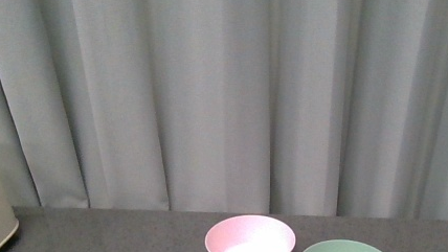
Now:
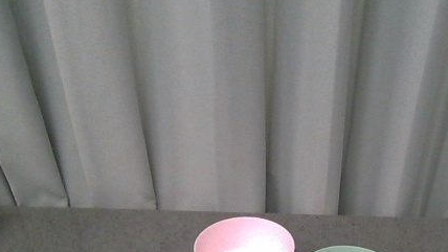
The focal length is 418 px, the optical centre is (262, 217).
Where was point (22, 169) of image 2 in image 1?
[48, 172]
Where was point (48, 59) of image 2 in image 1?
[76, 73]
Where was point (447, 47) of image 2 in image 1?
[433, 63]
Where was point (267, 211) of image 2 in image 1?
[271, 212]
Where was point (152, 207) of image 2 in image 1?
[165, 208]
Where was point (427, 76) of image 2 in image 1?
[416, 89]
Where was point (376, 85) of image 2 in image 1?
[370, 97]
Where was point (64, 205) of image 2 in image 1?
[85, 206]
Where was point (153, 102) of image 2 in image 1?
[168, 112]
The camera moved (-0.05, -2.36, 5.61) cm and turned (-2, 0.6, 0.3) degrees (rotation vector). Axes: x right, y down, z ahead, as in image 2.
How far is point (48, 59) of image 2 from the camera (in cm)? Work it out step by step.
Same point in image 1: (76, 73)
Lens distortion: small
Without the rotation = (76, 73) rotated by (2, -0.6, -0.3) degrees = (68, 57)
Shift in x = 68 - 48 = 20 px
Pixels from centre = 68 - 262 = -194 px
Depth = (focal length * move right - pixels from centre * move ahead) / shift = (418 * (-0.05) - (-194) * 5.61) / 20 = (-20.9 - (-1088.34)) / 20 = 1067.44 / 20 = 53.4 cm
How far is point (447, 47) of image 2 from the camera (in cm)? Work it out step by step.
Same point in image 1: (433, 63)
Lens distortion: small
Without the rotation = (433, 63) rotated by (2, -0.6, -0.3) degrees = (429, 46)
Shift in x = 429 - 447 = -18 px
Pixels from centre = 429 - 262 = 167 px
Depth = (focal length * move right - pixels from centre * move ahead) / shift = (418 * (-0.05) - 167 * 5.61) / (-18) = (-20.9 - 936.87) / (-18) = -957.77 / (-18) = 53.2 cm
